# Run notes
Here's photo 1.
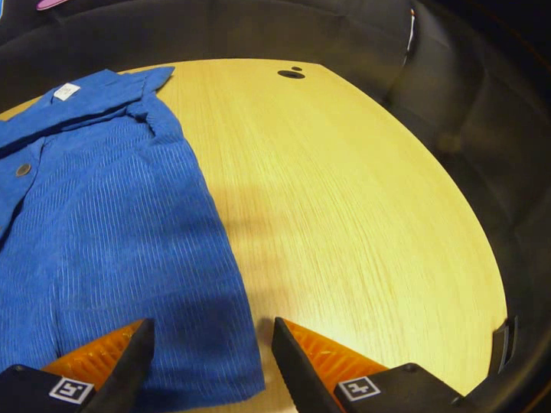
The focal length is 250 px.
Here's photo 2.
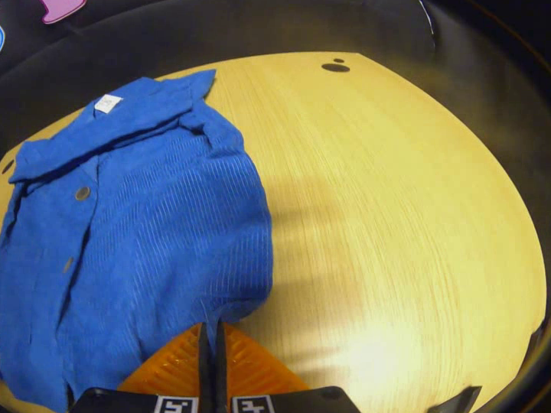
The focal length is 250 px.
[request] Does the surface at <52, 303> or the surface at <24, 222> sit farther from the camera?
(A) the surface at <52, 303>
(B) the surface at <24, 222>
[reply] B
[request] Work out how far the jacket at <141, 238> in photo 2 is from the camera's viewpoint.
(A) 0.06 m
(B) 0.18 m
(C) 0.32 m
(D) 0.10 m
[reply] B
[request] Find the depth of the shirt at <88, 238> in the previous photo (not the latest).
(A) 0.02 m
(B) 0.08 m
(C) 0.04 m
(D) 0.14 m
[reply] D
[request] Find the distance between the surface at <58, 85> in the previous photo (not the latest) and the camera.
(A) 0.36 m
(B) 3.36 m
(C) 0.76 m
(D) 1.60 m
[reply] A
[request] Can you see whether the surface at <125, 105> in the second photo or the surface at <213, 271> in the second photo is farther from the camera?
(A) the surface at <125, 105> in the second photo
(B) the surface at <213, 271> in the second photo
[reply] A
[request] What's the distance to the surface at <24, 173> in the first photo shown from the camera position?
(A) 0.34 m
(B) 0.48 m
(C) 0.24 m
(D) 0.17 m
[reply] D
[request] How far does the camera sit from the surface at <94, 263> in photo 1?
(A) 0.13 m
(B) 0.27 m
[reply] A
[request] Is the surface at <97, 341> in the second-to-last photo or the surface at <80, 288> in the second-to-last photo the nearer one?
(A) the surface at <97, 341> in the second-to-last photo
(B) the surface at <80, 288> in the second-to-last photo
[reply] A
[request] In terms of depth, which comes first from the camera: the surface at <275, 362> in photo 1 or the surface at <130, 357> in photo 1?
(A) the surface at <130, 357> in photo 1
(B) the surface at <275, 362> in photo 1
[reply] A
